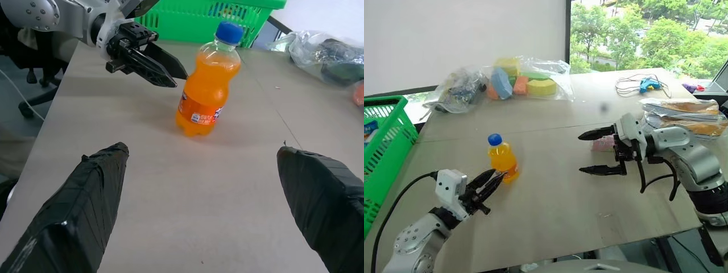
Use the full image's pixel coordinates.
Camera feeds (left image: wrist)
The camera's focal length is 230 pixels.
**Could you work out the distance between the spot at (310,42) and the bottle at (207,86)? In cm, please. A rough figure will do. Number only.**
43

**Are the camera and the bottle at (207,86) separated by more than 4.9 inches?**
Yes.

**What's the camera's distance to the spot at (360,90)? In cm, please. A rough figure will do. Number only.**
50

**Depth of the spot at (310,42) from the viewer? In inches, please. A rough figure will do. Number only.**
21

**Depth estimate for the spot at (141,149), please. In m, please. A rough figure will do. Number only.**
0.31

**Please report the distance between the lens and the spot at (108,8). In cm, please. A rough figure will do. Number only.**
28

